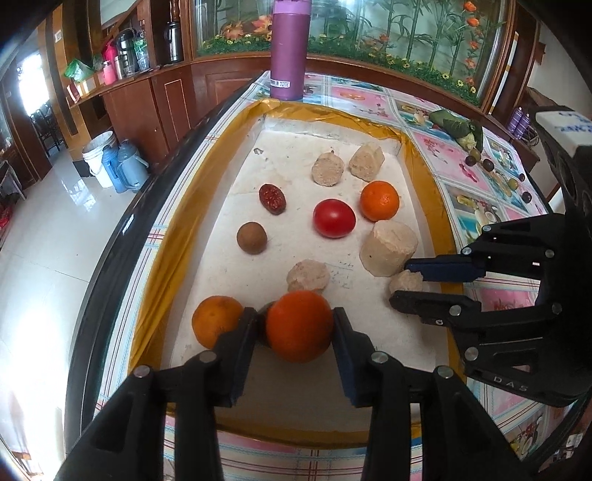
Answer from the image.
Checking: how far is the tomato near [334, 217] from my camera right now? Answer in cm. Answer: 16.0 centimeters
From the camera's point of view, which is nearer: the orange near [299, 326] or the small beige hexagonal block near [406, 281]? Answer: The orange
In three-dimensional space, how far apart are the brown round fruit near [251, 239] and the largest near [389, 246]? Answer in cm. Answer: 9.2 centimeters
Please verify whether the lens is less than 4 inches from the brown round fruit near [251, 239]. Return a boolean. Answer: False
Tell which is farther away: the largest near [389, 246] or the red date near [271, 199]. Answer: The red date
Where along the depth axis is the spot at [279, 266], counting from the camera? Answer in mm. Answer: 161 millimeters
